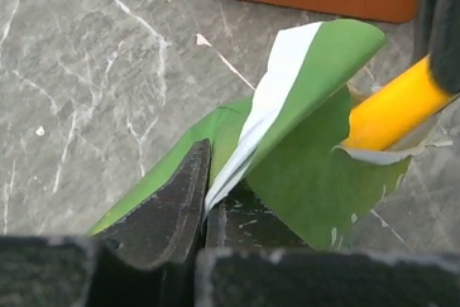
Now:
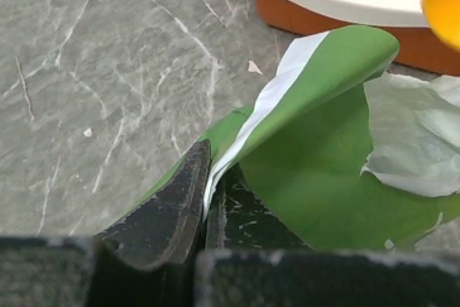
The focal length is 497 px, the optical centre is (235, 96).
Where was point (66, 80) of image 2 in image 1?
[10, 79]
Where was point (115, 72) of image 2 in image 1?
[60, 64]
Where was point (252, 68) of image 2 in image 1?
[200, 41]
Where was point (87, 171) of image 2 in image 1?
[45, 171]
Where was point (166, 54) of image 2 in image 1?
[110, 39]
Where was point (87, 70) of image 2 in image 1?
[31, 66]
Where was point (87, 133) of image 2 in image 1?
[40, 132]
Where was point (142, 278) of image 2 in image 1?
on the gripper
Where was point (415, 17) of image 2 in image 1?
out of view
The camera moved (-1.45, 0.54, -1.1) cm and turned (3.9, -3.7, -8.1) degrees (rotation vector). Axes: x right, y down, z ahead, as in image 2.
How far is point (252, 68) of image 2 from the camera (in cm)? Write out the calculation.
In image 1: (200, 41)
Lens distortion: small
Without the rotation = (200, 41) rotated by (-3.9, 3.7, 8.1) degrees = (238, 73)
Disparity in x = 238 - 252 = -14 px
Pixels from centre = 238 - 235 = 3 px
Depth = (focal length * move right - pixels from centre * move ahead) / disparity = (497 * (-1.45) - 3 * (-1.1)) / (-14) = (-720.65 - (-3.3)) / (-14) = -717.35 / (-14) = 51.2 cm
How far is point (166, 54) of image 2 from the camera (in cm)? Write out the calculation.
In image 1: (110, 39)
Lens distortion: small
Without the rotation = (110, 39) rotated by (-3.9, 3.7, 8.1) degrees = (151, 59)
Disparity in x = 151 - 166 = -15 px
Pixels from centre = 151 - 235 = -84 px
Depth = (focal length * move right - pixels from centre * move ahead) / disparity = (497 * (-1.45) - (-84) * (-1.1)) / (-15) = (-720.65 - 92.4) / (-15) = -813.05 / (-15) = 54.2 cm
